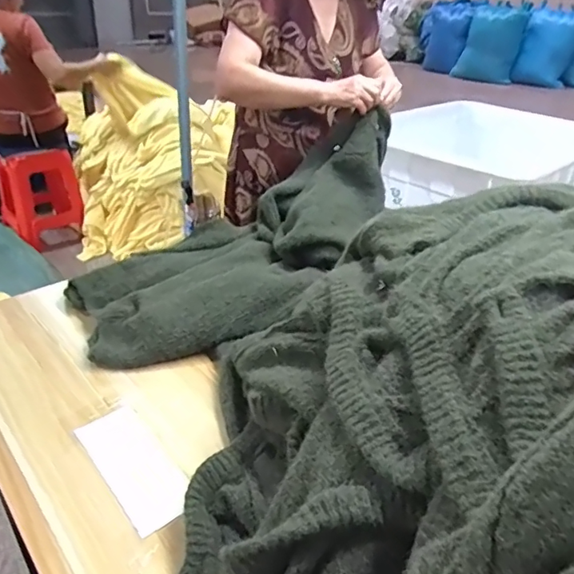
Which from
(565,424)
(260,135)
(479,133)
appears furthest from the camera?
(479,133)

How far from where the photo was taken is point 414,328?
49.1 cm

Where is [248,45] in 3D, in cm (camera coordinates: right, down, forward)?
(-7.7, -48.1, 100.1)

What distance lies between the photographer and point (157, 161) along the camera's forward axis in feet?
7.120

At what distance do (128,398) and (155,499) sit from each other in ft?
0.469

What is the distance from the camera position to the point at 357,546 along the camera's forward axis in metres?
0.419

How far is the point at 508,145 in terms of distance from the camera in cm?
211.7

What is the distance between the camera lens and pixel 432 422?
422 millimetres

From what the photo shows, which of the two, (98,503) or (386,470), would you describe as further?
(98,503)

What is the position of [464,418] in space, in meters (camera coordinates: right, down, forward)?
(0.145, 0.107, 0.411)

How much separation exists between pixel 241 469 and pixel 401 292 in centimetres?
26.8

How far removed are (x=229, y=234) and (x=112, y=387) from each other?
0.406 metres

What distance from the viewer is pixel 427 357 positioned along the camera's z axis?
46.6 cm

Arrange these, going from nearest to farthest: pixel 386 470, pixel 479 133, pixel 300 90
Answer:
pixel 386 470 → pixel 300 90 → pixel 479 133

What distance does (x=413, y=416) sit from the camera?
451mm

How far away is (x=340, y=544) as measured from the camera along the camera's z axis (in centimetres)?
42.1

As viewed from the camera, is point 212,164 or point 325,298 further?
point 212,164

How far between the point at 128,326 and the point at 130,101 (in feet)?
5.524

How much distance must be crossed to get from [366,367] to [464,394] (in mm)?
107

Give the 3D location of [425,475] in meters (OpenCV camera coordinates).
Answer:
(0.114, 0.155, 0.414)

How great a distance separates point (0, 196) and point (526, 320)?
235.3cm

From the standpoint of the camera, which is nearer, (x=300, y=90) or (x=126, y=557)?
(x=126, y=557)

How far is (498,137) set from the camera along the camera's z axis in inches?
85.11
